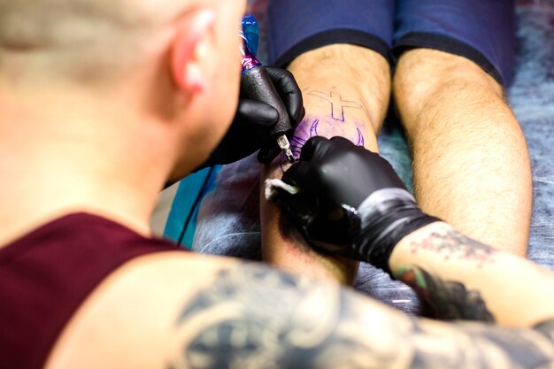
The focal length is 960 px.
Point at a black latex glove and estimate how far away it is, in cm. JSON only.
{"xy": [350, 201], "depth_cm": 108.8}
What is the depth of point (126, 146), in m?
0.92
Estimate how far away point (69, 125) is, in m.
0.91
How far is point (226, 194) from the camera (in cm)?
136.5
